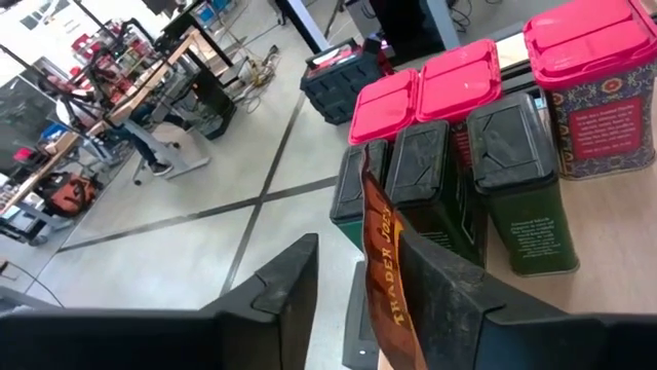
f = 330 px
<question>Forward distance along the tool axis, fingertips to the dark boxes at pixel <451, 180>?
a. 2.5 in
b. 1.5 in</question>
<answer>a</answer>
